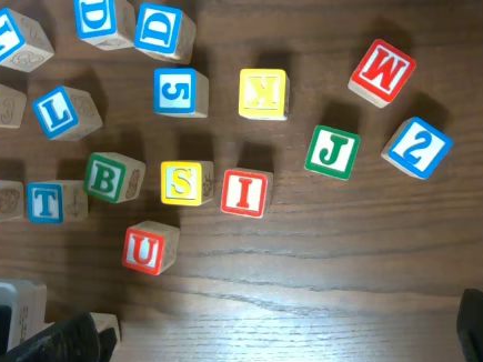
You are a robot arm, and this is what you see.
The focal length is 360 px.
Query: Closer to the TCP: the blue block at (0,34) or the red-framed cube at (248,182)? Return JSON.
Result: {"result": "red-framed cube"}
